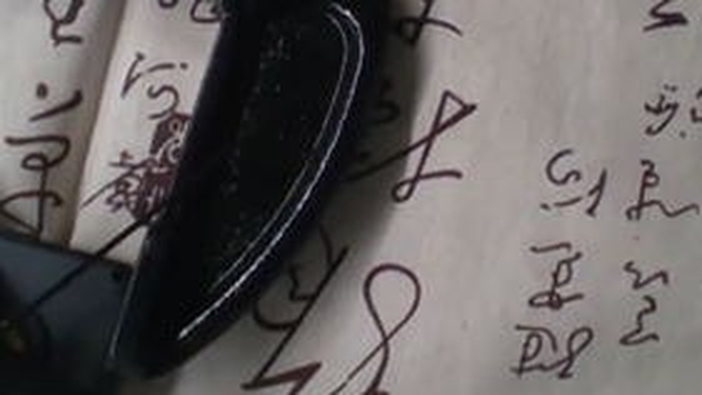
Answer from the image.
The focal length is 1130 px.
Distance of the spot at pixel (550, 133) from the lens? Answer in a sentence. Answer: The spot at pixel (550, 133) has a depth from the camera of 0.286 m.
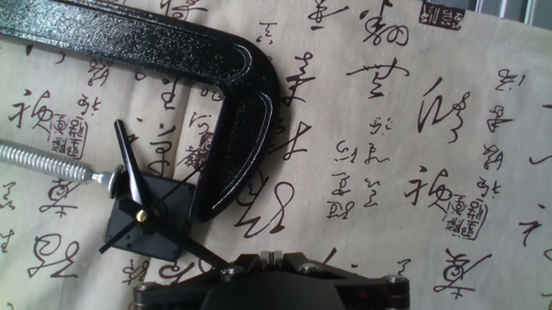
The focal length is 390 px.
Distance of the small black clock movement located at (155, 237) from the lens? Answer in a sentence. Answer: The small black clock movement located at (155, 237) has a depth from the camera of 0.266 m.
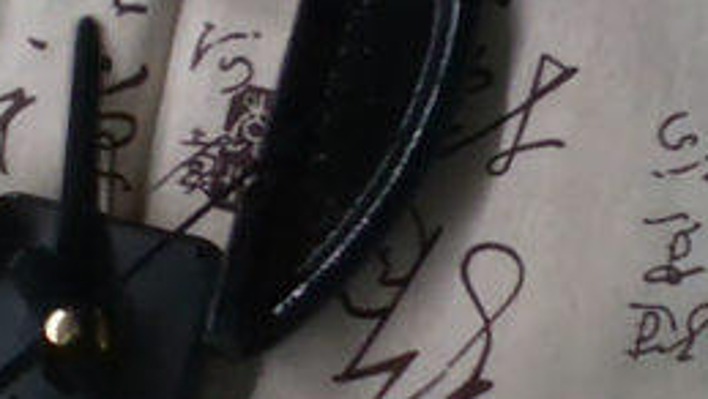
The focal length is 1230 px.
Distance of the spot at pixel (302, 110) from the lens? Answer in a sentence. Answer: The spot at pixel (302, 110) has a depth from the camera of 0.273 m.
